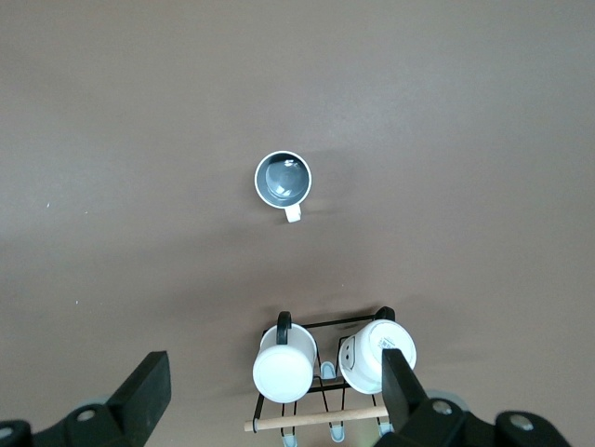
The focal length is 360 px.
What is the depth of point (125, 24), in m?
0.55
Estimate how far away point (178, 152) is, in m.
0.58
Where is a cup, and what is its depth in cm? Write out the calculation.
Position in the image: (284, 176)
Edge pixels: (273, 207), (291, 153)
Size in the image = sqrt((291 - 273)^2 + (207 - 153)^2) = 57 px
Physical size: about 8.8 cm
Depth = focal length * physical size / size in the image = 360 * 8.8 / 57 = 55.6 cm
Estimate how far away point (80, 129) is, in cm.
58.4
